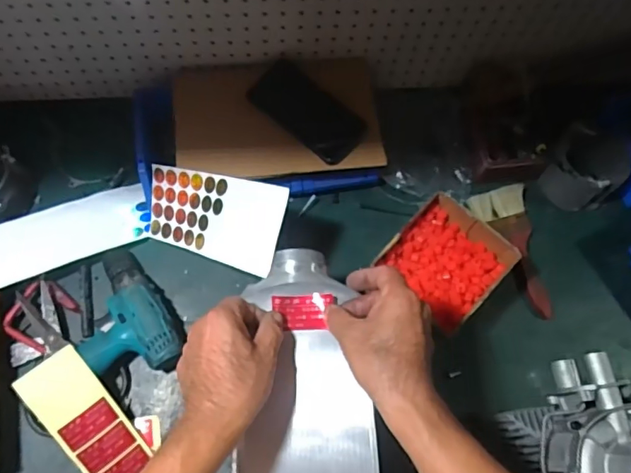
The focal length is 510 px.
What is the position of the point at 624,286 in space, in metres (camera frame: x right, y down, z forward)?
(0.449, 0.073, 0.771)

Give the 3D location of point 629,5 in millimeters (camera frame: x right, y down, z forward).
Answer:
(439, -324, 742)

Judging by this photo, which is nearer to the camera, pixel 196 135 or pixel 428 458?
pixel 428 458

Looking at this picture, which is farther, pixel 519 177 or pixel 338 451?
pixel 519 177

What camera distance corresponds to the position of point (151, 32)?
27.35 inches

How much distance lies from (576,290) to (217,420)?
0.602 m

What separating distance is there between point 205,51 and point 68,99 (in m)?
0.253

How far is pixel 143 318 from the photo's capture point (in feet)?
2.134

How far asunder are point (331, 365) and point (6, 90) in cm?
66.4

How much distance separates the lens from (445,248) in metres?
0.703

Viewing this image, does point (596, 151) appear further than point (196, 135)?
Yes

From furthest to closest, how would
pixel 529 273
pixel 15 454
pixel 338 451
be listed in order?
pixel 529 273, pixel 15 454, pixel 338 451

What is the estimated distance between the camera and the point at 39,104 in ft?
2.590

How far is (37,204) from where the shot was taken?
74.2 centimetres

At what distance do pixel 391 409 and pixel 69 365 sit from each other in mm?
408

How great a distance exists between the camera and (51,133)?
78.1 centimetres

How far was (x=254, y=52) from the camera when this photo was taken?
0.749 m

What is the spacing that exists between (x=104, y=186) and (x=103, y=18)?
0.235 metres

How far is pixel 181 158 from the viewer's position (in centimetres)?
70.4

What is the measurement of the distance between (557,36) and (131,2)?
60.2 centimetres

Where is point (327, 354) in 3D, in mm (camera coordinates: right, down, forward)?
(12, 116, 506)

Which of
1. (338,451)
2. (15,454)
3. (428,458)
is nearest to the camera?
(428,458)

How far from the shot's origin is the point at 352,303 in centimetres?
50.8
